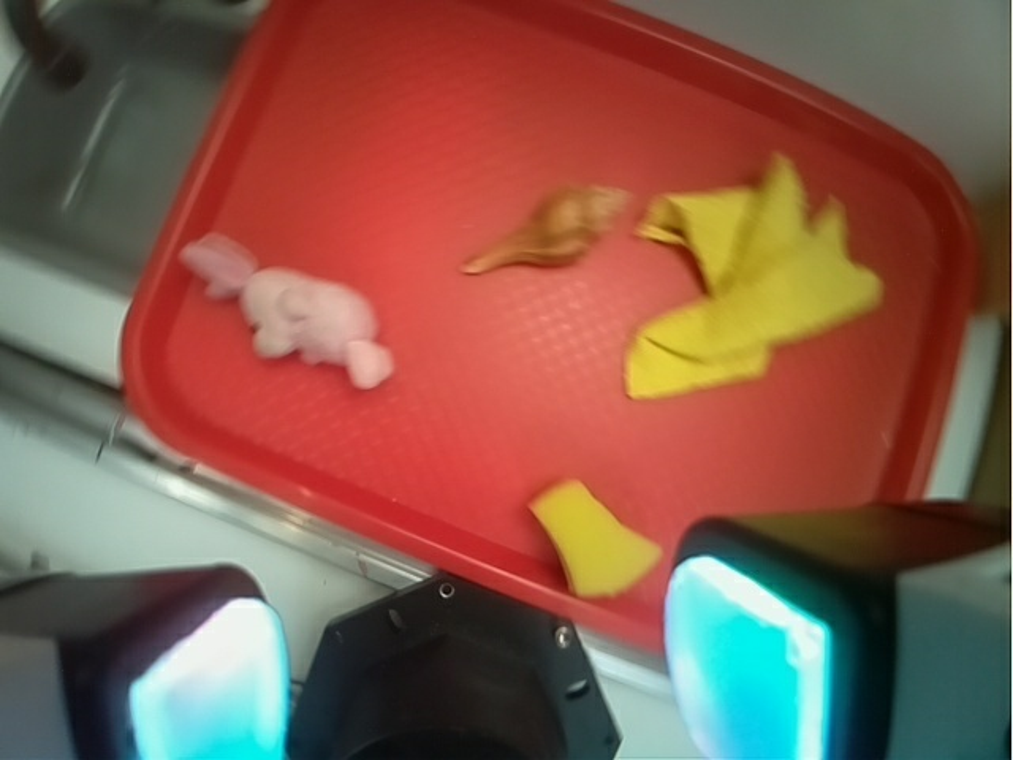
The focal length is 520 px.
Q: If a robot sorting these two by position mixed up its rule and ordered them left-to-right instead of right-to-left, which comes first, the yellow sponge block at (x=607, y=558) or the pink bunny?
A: The pink bunny
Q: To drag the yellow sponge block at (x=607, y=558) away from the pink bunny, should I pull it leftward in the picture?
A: No
